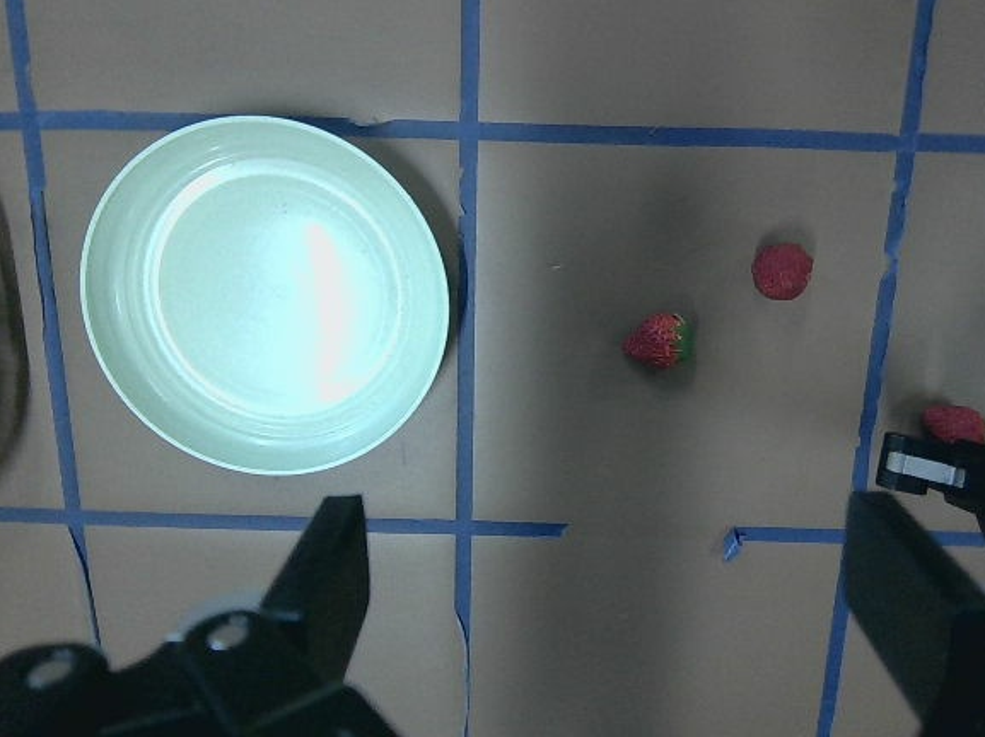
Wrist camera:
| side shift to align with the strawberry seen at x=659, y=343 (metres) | right by 0.04 |
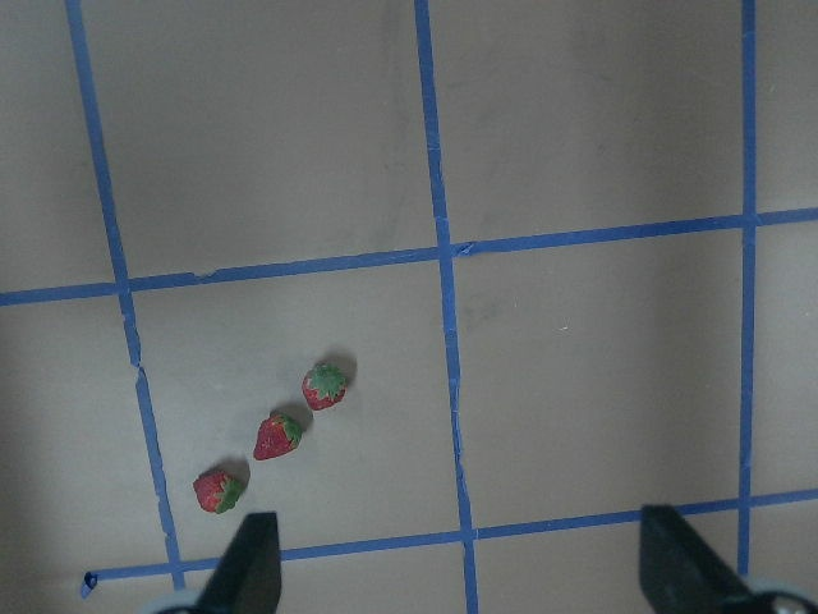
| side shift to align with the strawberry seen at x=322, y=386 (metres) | left by 0.08 |
